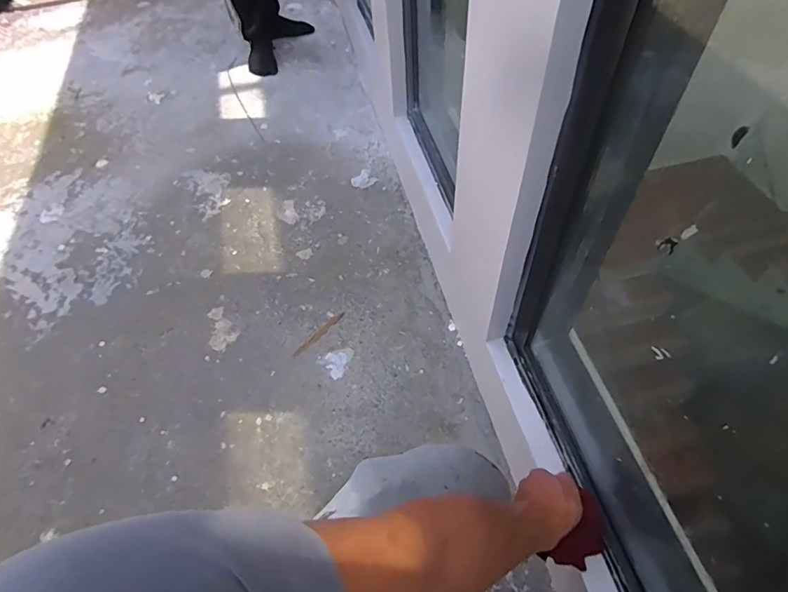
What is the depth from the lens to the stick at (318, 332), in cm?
103.1
